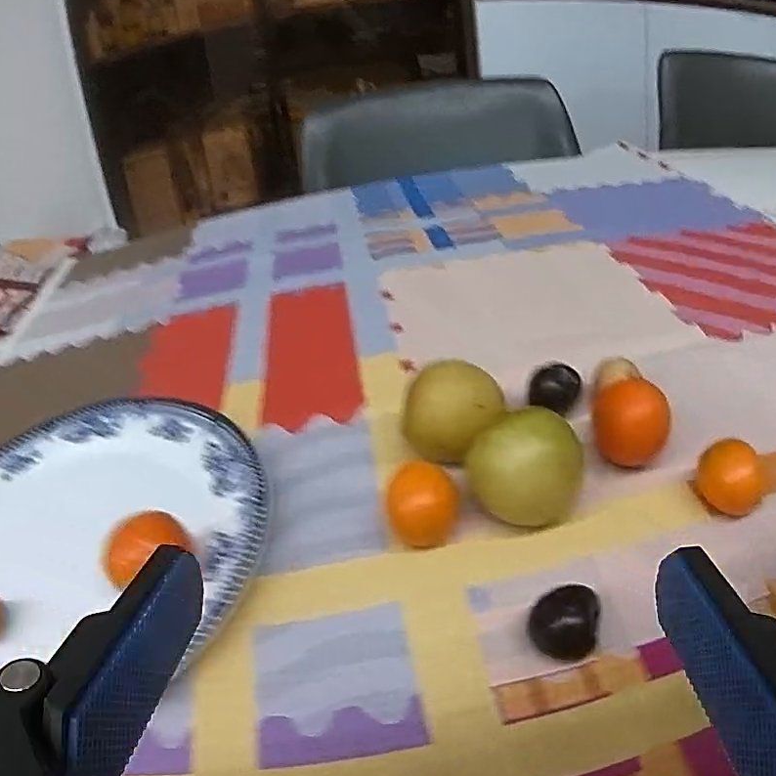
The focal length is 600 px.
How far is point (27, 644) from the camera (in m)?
0.205
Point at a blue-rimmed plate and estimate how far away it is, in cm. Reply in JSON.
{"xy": [25, 527], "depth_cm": 26.5}
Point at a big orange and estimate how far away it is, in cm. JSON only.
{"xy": [140, 536], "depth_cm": 21.5}
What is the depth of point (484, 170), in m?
0.688
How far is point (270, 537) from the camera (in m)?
0.258
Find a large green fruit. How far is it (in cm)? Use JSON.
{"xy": [525, 461], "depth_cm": 22.9}
